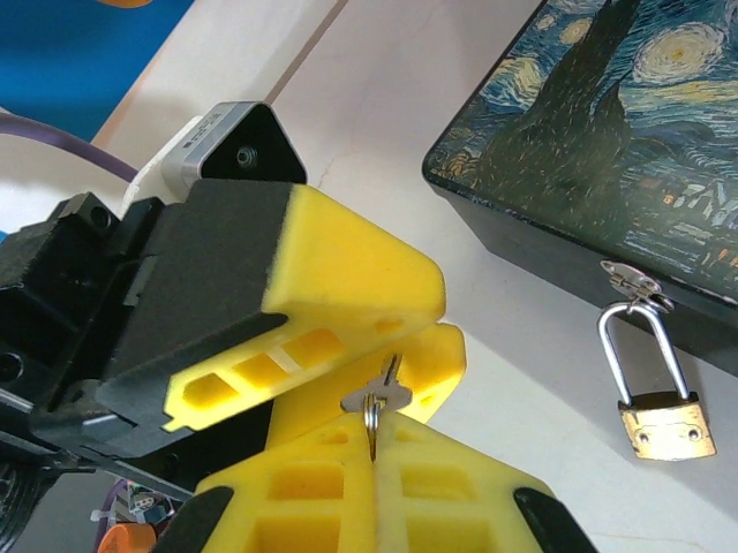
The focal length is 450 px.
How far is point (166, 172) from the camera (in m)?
0.159
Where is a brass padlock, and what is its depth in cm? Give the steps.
Location: (667, 429)
Opposite edges: (621, 394), (681, 372)
Apparent size = sqrt((681 - 621)**2 + (394 - 372)**2) = 64 px
Real size ~ 2.5 cm
Depth = focal length * real size / apparent size = 450 * 2.5 / 64 = 17.6 cm
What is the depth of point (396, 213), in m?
0.365
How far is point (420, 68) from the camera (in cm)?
43.3
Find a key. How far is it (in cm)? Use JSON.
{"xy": [393, 396], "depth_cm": 10.6}
